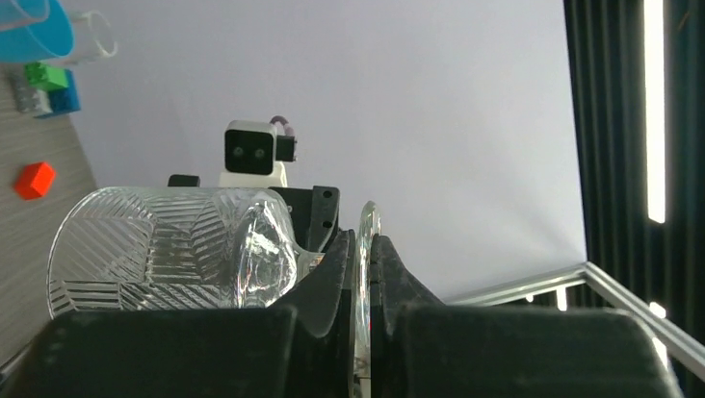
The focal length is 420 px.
Question: the depth at the spot at pixel 266,291? Measure in centimetres.
Answer: Approximately 15.3 centimetres

Question: From the camera's point of view, is the spot at pixel 546,100 or the spot at pixel 88,274 farther away?
Answer: The spot at pixel 546,100

Question: Please report the distance between the lens and the spot at pixel 113,9. Measure in centimetres.
Answer: Approximately 72.0 centimetres

Question: Report the depth value at the spot at pixel 279,144. Measure in centimetres.
Answer: Approximately 37.3 centimetres

Question: What distance separates the spot at pixel 699,141 from the camera? Measure in centimetres.
Answer: Approximately 182.3 centimetres

Question: What's the distance from my viewpoint to the spot at pixel 401,233? Measure in centimetres.
Answer: Approximately 87.5 centimetres

Question: Taking depth into account, what's the distance between the spot at pixel 113,9 and the spot at pixel 699,141? Measure in centimetres.
Answer: Approximately 229.0 centimetres

